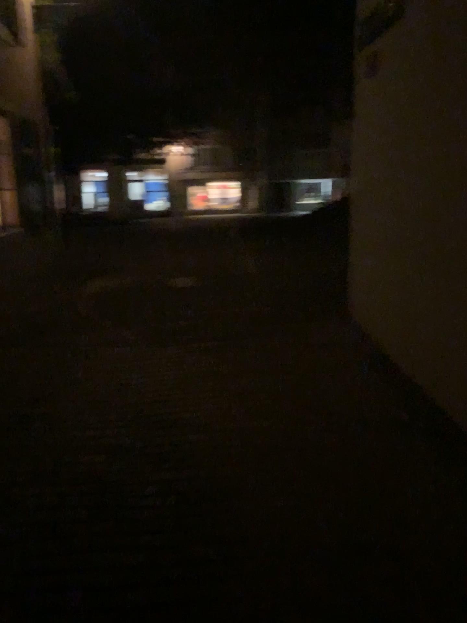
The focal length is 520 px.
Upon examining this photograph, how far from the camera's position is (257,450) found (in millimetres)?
2861

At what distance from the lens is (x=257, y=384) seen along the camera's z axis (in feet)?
12.3

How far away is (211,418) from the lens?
10.7 ft

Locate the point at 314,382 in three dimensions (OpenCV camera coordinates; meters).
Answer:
(0.58, 0.55, 3.72)

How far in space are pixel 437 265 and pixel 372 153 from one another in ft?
4.62

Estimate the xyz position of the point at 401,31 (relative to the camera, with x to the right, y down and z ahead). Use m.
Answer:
(1.01, -1.62, 3.11)

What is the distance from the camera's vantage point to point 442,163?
264 cm

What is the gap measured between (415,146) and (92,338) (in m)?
3.21

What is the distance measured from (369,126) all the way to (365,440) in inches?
89.1

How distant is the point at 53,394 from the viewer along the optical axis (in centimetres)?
367

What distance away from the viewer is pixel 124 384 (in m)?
3.83

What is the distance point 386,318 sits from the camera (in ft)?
11.6

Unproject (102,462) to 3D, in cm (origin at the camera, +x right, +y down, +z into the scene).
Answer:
(-70, 85, 282)

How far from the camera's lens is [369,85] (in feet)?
12.2

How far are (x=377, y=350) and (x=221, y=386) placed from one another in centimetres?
131

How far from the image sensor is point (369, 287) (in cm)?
395
